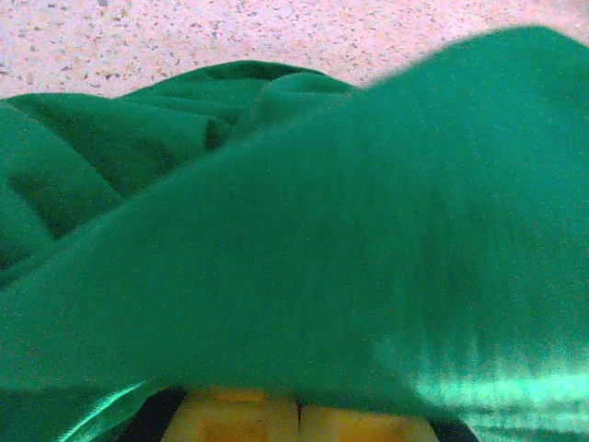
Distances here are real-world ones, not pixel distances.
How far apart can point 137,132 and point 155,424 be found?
109 millimetres

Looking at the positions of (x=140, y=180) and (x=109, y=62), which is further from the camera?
(x=109, y=62)

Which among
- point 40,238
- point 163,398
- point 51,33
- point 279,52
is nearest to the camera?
point 163,398

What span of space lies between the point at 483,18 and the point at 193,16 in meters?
0.287

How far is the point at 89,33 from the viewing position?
0.543 feet

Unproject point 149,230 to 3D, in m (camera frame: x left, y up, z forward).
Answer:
(0.031, -0.002, 0.077)

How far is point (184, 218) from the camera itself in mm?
77

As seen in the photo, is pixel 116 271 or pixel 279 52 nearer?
pixel 116 271

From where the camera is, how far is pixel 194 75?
0.587 ft

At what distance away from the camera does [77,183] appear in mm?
120

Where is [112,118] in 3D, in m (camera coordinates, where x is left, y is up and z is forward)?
(0.067, 0.038, 0.132)

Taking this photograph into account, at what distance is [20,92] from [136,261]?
0.412 feet

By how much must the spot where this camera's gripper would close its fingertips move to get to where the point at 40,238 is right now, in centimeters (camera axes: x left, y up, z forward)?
(7.9, 2.9, 1.5)

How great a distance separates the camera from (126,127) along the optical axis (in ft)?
0.436

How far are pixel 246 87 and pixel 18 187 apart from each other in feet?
0.358

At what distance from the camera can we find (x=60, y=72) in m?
0.156

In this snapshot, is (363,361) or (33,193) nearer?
(363,361)

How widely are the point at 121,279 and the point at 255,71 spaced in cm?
14.8

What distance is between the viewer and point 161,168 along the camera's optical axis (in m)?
0.136

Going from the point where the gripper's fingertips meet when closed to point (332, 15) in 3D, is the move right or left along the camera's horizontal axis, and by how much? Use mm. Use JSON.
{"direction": "right", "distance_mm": 25}

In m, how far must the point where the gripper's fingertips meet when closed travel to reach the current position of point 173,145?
0.089

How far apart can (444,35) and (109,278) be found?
1.075 ft

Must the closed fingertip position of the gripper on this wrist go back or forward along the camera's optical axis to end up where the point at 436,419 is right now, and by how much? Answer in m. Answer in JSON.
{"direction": "back", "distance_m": 0.037}

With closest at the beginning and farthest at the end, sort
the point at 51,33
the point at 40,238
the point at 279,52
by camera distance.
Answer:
the point at 40,238
the point at 51,33
the point at 279,52

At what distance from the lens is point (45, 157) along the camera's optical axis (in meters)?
0.115

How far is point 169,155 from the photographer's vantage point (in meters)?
0.136

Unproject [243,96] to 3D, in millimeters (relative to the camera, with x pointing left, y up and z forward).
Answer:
(25, 61, 175)
